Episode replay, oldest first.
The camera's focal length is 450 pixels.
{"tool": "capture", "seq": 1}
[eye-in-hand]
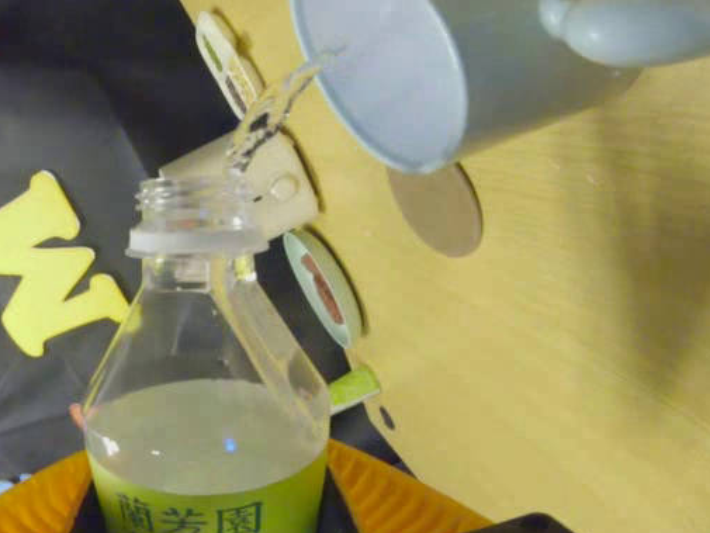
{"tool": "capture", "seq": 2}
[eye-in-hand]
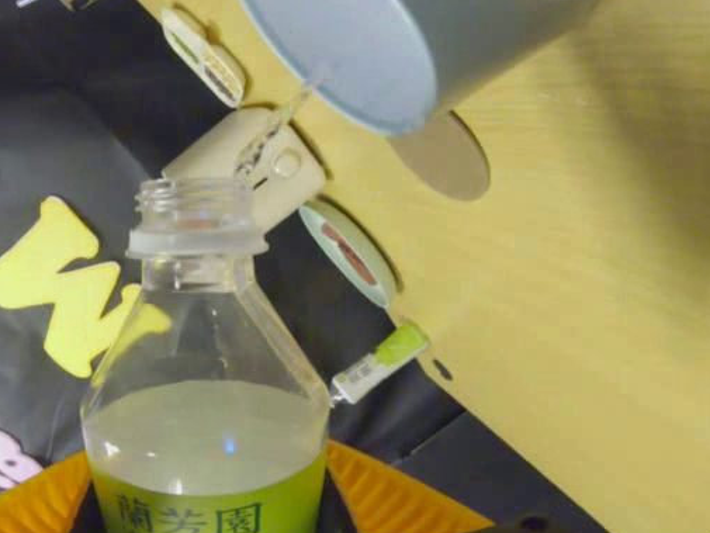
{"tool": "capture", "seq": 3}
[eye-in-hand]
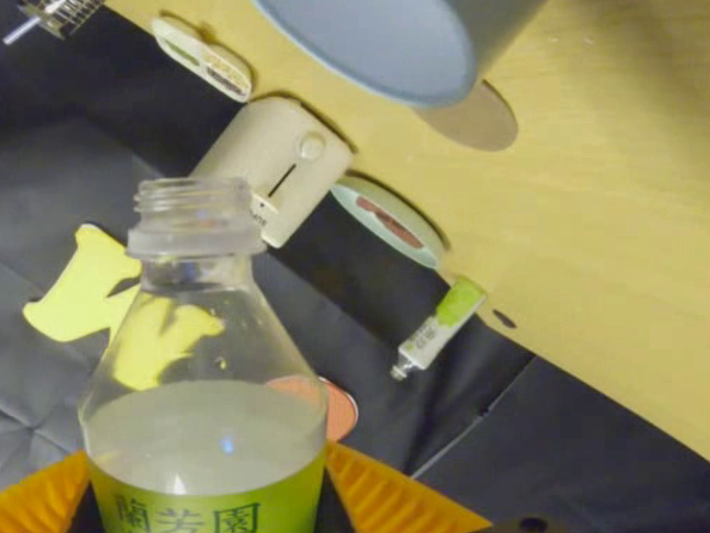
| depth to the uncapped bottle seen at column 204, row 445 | 7.7cm. |
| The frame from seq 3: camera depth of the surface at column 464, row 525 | 8.4cm. |
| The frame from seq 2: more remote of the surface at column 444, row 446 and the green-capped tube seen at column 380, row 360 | The surface at column 444, row 446. |
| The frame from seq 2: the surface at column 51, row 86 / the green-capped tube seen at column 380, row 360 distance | 75.8cm. |
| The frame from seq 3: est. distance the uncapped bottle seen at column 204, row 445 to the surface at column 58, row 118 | 77.2cm. |
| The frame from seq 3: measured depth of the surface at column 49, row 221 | 66.1cm. |
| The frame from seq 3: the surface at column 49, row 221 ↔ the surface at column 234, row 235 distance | 76.7cm. |
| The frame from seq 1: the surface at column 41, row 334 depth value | 74.8cm. |
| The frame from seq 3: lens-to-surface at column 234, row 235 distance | 8.8cm. |
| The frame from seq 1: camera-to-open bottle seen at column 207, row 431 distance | 7.9cm. |
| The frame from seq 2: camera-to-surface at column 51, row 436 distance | 82.2cm. |
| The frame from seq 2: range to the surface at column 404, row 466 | 105.5cm. |
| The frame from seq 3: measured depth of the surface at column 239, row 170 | 47.2cm. |
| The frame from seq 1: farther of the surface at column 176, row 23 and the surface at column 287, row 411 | The surface at column 176, row 23. |
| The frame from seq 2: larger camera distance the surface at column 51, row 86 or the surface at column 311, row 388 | The surface at column 51, row 86. |
